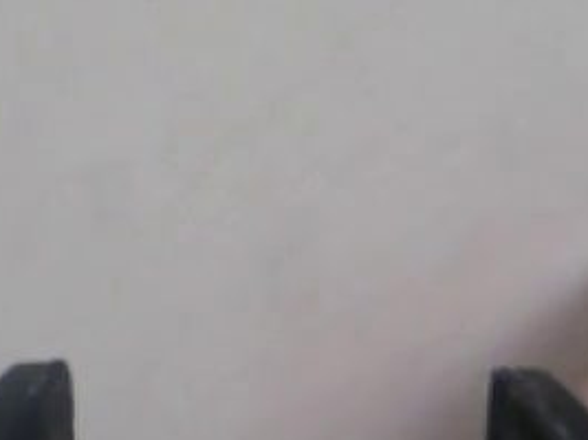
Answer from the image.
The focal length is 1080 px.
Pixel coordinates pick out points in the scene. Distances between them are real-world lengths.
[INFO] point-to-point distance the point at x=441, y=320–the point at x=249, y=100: 5.2 cm.
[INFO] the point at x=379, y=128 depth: 19.4 cm.
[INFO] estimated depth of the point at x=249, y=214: 19.8 cm.
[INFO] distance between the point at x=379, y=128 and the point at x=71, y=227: 6.1 cm.
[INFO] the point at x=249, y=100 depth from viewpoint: 19.7 cm.
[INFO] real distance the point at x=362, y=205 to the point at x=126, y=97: 4.8 cm.
